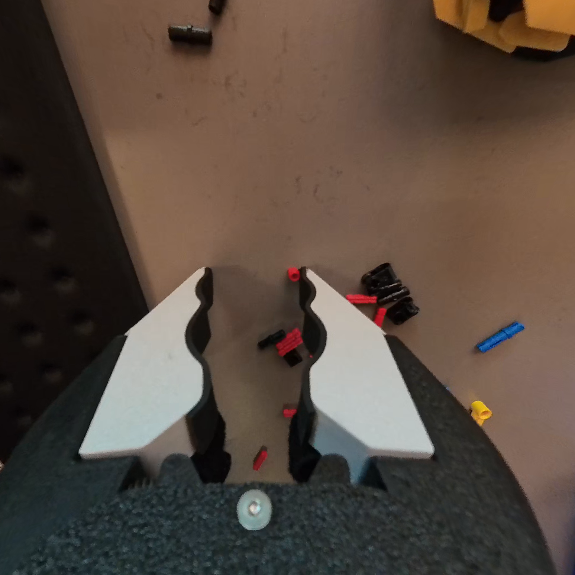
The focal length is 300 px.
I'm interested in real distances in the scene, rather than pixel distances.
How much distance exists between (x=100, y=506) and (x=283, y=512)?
0.031m

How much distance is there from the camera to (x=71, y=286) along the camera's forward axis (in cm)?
12.6

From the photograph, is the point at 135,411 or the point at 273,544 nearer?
the point at 273,544

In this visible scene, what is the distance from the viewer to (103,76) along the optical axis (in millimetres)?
121

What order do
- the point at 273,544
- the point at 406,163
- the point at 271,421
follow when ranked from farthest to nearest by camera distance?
the point at 271,421 → the point at 406,163 → the point at 273,544

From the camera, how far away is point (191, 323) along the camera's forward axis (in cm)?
9.4

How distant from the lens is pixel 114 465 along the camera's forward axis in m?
0.055

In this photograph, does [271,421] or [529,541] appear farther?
[271,421]

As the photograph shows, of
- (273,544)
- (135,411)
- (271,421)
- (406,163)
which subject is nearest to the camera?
(273,544)

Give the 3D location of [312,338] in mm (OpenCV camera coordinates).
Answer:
(8, 19, 108)

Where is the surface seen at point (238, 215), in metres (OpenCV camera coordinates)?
(-0.025, -0.034, 0.144)

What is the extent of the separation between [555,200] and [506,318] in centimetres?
6.1

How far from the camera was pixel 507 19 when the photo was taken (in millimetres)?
119

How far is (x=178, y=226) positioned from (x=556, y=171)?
0.176 m

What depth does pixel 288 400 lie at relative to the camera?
0.181 metres

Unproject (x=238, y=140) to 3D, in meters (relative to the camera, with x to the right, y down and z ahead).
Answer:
(-0.023, -0.064, 0.134)

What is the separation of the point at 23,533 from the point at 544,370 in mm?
242

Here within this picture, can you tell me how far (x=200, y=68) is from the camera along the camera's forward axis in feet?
0.407

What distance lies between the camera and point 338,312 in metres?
0.104

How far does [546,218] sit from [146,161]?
0.191 meters

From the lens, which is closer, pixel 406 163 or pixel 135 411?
pixel 135 411

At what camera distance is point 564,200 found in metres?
0.157

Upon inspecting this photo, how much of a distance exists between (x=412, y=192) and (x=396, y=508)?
0.133m
